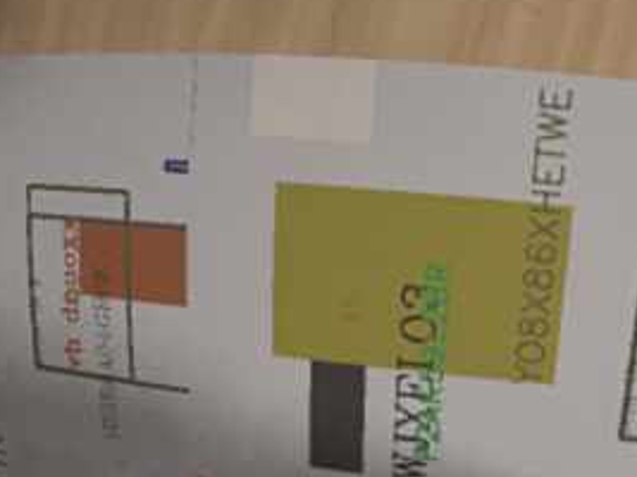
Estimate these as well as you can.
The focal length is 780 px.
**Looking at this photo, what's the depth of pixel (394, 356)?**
Roughly 0.142 metres.

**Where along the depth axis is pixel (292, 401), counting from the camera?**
Roughly 0.149 metres.

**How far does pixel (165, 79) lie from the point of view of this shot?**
Roughly 0.144 metres.

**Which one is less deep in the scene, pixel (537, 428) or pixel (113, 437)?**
Pixel (537, 428).

